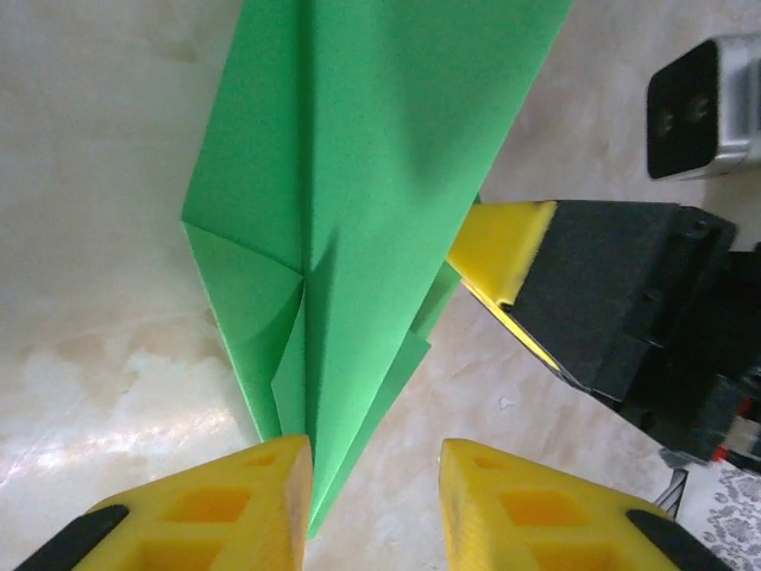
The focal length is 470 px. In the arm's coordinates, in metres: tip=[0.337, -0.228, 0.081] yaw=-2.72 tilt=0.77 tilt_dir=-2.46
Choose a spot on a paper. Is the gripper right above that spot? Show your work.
Paper: at (278, 225)
Where the gripper would land: (240, 369)
Error right in the picture ≈ 0.013 m
Error up in the picture ≈ 0.040 m
Picture right, in the arm's axes = (cos(yaw), sin(yaw)) = (cos(-2.72), sin(-2.72)) = (-0.912, -0.409)
Picture up, in the arm's axes = (-sin(yaw), cos(yaw)) = (0.409, -0.912)
Move = error right · picture right + error up · picture up = 0.013 · (-0.912, -0.409) + 0.040 · (0.409, -0.912) = (0.005, -0.042) m
New position = tip + move = (0.337, -0.228) + (0.005, -0.042) = (0.342, -0.270) m
Distance to move = √(0.005² + (-0.042)²) = 0.042 m
Lined up (within 0.02 m)? 0.042 ≥ 0.02, so no
